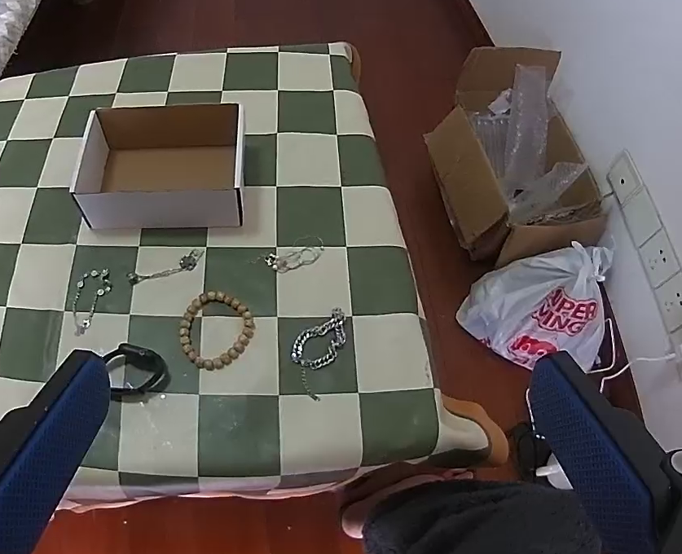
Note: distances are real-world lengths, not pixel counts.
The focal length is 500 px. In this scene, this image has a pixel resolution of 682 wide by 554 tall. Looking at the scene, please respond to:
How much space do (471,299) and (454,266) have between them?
11.0cm

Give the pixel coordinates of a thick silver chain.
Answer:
(320, 340)

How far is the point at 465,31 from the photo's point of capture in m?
1.38

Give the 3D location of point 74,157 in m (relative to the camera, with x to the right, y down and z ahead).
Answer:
(-0.322, -0.137, 0.535)

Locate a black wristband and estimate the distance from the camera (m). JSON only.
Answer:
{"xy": [137, 368], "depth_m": 0.442}

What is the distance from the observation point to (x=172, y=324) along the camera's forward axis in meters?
0.47

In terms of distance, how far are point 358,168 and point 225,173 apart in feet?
0.50

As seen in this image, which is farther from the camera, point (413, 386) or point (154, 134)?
point (154, 134)

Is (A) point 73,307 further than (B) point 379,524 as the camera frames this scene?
No

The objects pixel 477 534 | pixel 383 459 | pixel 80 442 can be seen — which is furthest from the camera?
pixel 383 459

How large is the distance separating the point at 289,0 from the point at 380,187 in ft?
3.65

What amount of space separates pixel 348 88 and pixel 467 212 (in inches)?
16.16

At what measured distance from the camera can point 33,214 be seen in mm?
496

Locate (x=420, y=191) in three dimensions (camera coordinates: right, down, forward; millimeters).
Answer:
(177, -189, 1103)

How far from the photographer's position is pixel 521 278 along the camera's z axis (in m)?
0.87

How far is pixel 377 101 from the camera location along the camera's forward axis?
3.982 feet

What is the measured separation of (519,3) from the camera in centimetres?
108.0

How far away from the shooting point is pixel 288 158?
0.57 meters

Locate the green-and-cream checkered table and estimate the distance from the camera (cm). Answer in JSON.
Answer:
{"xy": [363, 391], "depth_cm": 46.1}

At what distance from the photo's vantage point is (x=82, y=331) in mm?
449

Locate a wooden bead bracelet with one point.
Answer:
(218,330)

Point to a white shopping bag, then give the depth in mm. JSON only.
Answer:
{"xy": [543, 314], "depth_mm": 812}
